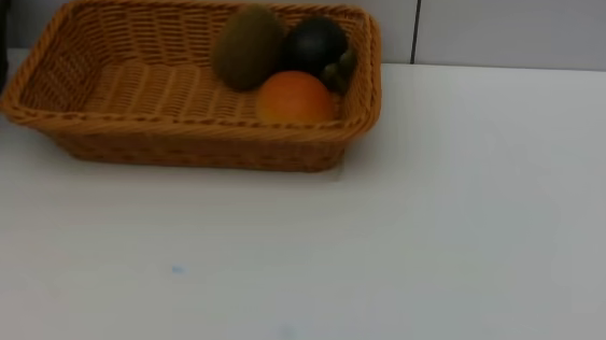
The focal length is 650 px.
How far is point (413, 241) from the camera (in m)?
0.550
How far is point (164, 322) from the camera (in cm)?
49.0
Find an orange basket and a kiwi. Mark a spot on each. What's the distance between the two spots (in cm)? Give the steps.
Orange basket: pixel (115, 81), depth: about 70.2 cm
Kiwi: pixel (244, 57), depth: about 65.6 cm
Difference across the image: about 14.6 cm
Depth difference = 70.2 - 65.6 = 4.6 cm
Straight-line distance = sqrt(difference across the image^2 + depth difference^2) = sqrt(14.6^2 + 4.6^2) = 15.3 cm
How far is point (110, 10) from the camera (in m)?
0.703
